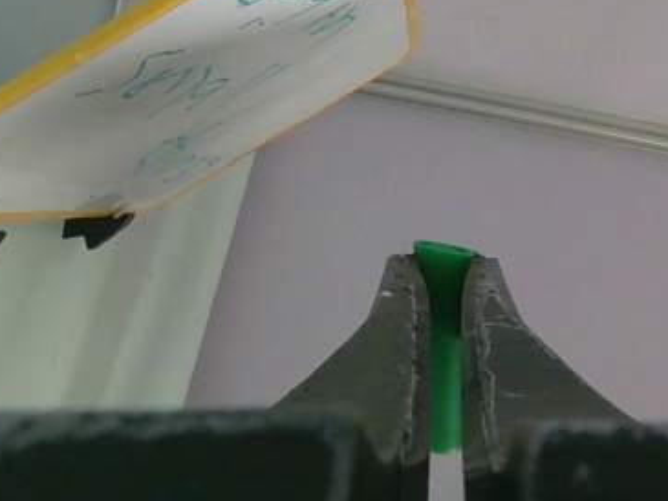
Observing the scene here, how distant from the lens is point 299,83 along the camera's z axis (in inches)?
17.05

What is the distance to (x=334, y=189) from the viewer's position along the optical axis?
0.993 m

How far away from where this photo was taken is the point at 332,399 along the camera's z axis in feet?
0.283

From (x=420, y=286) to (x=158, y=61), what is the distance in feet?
0.628

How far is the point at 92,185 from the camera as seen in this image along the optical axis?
15.85 inches

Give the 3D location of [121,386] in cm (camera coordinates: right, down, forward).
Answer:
(-16.3, 10.5, 66.2)

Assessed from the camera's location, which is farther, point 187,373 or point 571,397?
point 187,373

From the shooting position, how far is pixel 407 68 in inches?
39.33

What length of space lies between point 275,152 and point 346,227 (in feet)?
0.445

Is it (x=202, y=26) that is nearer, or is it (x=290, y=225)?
(x=202, y=26)

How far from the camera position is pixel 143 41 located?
0.848 ft

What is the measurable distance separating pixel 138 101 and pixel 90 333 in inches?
11.58

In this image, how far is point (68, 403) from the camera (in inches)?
22.17

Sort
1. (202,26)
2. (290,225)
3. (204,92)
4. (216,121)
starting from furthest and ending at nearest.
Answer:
(290,225), (216,121), (204,92), (202,26)

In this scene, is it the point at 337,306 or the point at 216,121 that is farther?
the point at 337,306

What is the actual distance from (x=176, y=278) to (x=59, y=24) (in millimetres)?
350

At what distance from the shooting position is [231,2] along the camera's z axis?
268 millimetres

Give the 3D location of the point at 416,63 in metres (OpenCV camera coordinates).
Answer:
(0.104, -0.237, 0.980)

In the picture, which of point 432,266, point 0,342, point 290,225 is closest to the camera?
point 432,266

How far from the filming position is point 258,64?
0.356 metres

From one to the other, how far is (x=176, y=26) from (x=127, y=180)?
0.179m

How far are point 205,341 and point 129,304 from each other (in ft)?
0.981

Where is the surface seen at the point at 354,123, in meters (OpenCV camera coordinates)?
(0.028, -0.166, 1.026)
